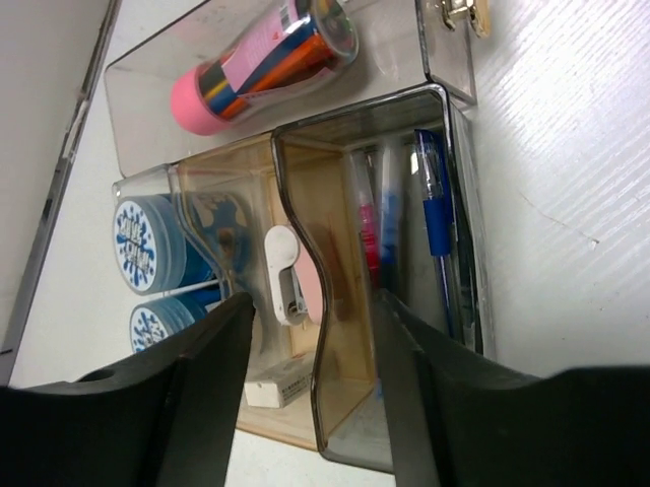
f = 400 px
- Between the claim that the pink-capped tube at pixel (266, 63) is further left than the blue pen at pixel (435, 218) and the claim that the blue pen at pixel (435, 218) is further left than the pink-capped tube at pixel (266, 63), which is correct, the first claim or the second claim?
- the first claim
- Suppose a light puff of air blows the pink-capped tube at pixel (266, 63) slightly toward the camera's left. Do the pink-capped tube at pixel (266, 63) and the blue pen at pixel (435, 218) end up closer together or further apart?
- further apart
